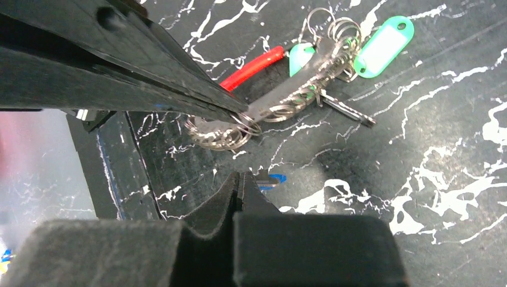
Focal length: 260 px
I need the width of the green tag at 391,38. I need it in centimeters. Round it.
2
Need depth of the green tag at 391,38 from the camera. I need it in centimeters. Round it.
19
